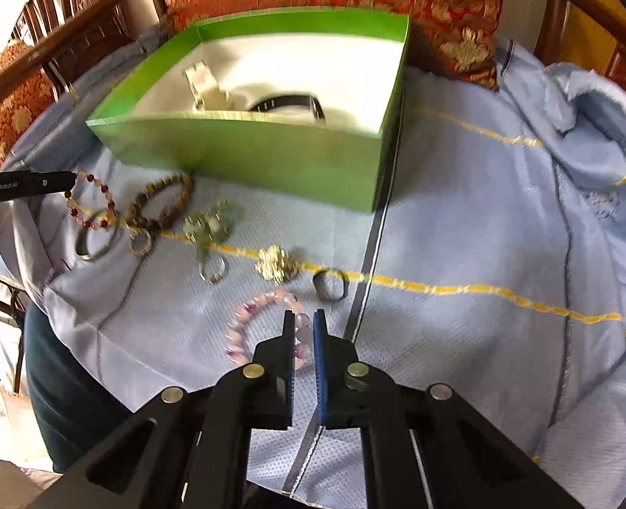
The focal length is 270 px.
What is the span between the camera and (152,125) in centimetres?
15.1

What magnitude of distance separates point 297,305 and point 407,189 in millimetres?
108

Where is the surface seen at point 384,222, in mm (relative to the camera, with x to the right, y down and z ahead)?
(46, -21, 169)

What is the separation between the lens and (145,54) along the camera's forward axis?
0.881 feet

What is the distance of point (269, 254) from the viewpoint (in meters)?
0.159

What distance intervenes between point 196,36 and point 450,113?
32.8 cm

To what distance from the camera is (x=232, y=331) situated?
152mm

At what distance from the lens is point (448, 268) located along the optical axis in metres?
0.151

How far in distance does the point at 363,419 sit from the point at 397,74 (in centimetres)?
17.1

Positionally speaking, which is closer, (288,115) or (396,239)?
(396,239)

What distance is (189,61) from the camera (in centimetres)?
25.7

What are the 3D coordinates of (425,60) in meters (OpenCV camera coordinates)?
(0.127, -0.214, 0.221)

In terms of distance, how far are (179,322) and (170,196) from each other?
111mm

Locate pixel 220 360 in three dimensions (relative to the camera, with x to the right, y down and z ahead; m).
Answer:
(-0.054, 0.063, 0.144)

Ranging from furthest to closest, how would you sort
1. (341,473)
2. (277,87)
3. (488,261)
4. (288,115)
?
(277,87) > (288,115) > (488,261) > (341,473)

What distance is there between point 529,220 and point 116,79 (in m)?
0.482

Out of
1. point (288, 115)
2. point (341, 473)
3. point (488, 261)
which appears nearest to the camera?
point (341, 473)

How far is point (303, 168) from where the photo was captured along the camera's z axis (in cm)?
15.2

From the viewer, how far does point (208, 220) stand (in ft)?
0.583

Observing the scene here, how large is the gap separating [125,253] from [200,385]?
0.128m

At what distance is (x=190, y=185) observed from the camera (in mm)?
199
